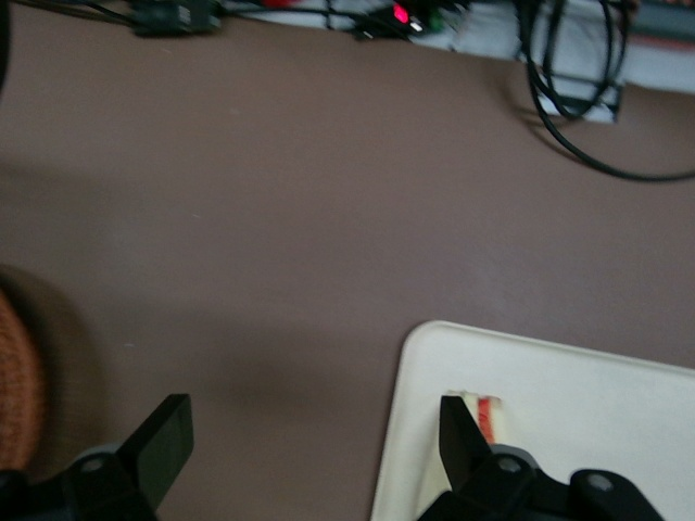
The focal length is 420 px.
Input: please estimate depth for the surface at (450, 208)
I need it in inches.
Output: I'd say 16.1 inches.
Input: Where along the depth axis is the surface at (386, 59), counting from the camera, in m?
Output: It's about 0.428 metres away.
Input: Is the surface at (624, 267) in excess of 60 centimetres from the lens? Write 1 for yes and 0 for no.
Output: 0
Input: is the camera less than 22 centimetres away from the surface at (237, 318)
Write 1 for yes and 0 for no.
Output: 0
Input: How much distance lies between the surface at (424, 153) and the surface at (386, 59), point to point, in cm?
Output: Looks like 10.7 centimetres.
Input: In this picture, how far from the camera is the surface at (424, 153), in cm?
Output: I'd estimate 41.6 centimetres.
